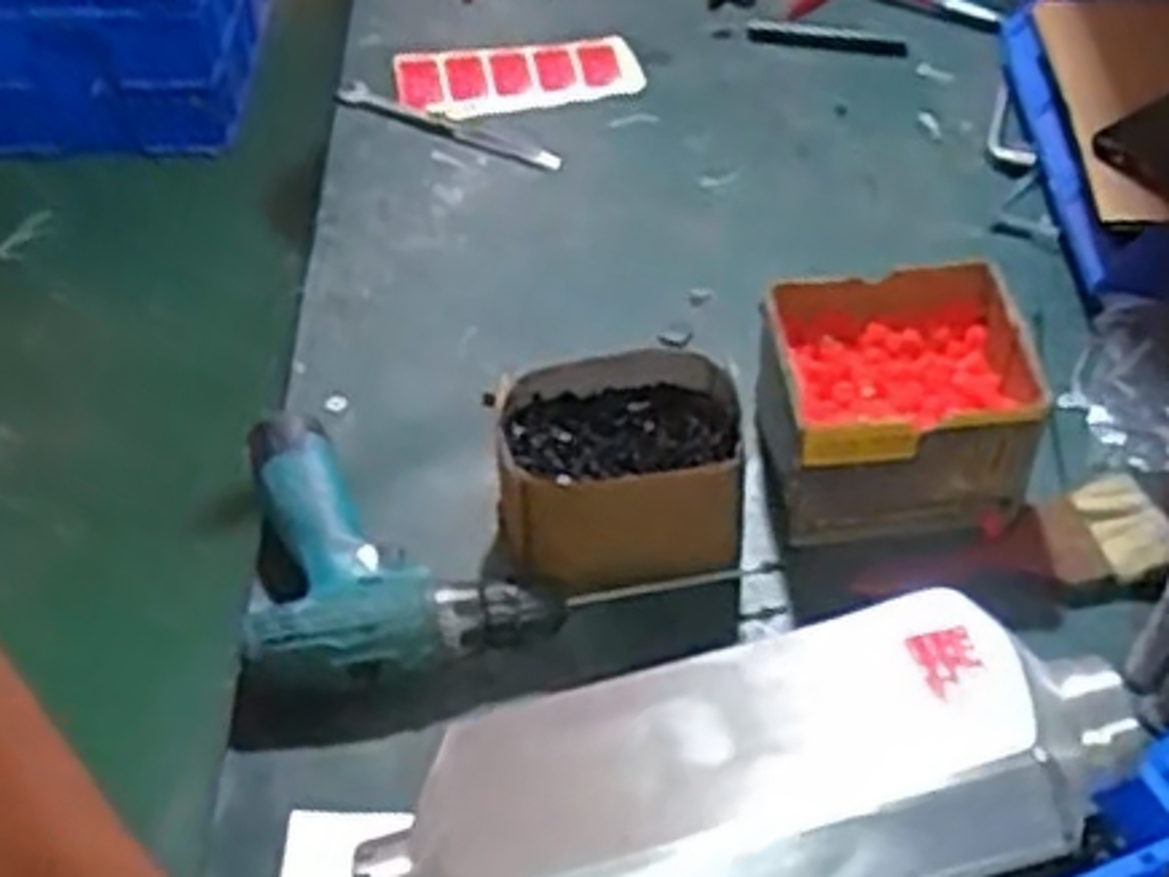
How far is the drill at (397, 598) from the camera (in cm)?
91.6
